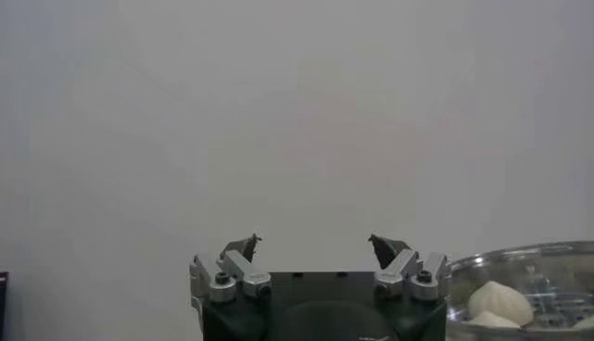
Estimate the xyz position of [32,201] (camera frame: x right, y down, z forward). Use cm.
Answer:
(-59.4, 5.8, 68.0)

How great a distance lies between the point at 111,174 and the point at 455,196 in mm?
785

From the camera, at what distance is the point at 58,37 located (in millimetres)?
672

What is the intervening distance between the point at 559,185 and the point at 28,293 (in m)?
1.24

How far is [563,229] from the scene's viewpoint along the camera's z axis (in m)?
0.70

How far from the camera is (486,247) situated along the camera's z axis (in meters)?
0.70

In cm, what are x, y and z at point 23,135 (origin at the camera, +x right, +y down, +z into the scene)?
(-61.0, -8.9, 67.7)

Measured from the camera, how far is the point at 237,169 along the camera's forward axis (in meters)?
0.69

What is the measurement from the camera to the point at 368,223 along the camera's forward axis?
693 millimetres

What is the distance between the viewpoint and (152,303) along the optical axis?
677 millimetres

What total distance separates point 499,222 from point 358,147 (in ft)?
1.23

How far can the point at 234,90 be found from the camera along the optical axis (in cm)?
68.5

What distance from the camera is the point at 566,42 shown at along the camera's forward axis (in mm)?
725

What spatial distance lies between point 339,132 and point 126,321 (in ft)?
2.08
